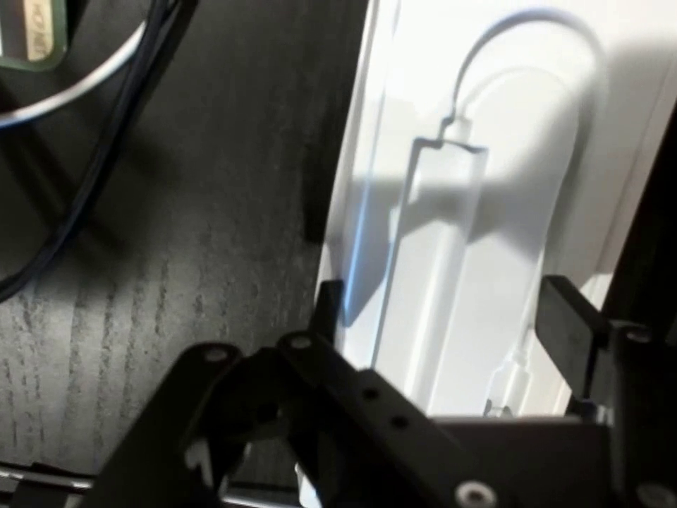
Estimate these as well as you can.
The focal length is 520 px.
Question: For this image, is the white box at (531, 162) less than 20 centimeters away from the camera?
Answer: Yes

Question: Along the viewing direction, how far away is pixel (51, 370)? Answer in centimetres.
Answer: 18.4

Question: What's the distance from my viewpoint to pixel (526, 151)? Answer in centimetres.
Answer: 14.7

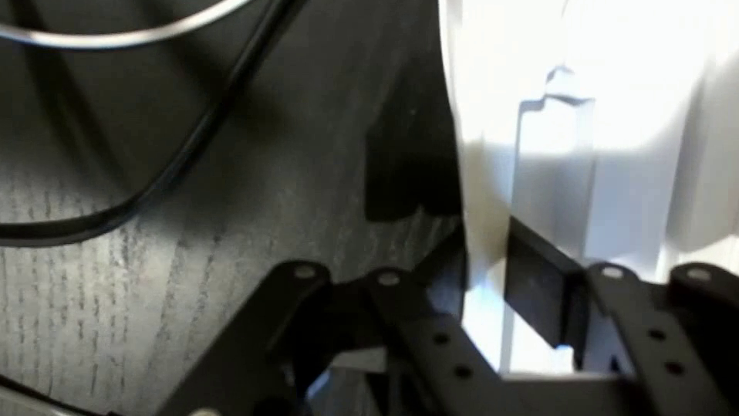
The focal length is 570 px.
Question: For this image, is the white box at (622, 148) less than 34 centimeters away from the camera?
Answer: Yes

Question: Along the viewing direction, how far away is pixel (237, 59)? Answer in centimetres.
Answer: 15.9

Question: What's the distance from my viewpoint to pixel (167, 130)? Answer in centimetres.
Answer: 16.6

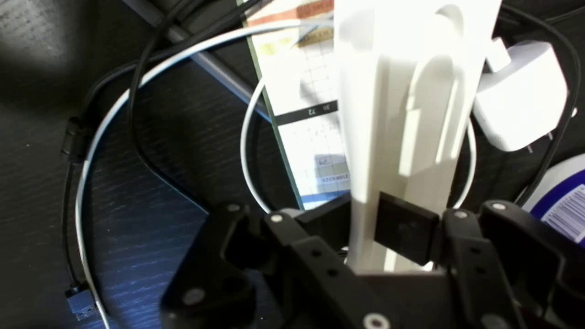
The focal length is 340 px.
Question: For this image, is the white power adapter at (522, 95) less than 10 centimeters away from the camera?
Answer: No

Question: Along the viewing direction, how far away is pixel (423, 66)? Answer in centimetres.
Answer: 14.0

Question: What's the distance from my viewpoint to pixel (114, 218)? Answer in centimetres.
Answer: 22.4

